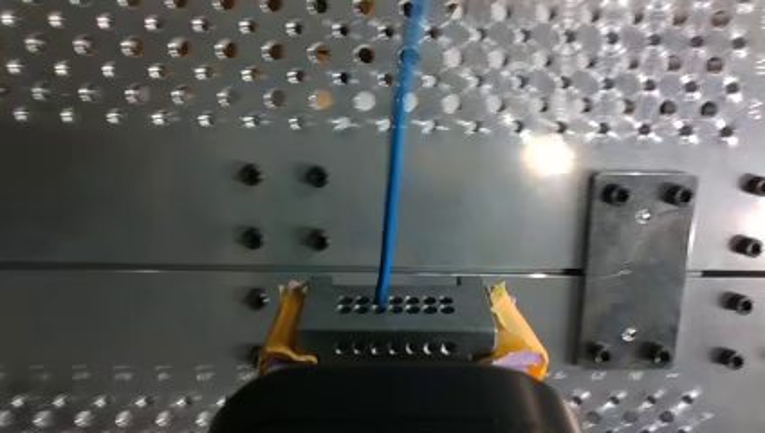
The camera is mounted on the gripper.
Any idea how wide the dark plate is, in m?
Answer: 0.050 m
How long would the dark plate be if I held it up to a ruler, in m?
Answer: 0.098 m
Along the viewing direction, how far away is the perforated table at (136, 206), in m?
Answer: 0.251 m
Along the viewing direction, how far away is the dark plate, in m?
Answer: 0.264 m
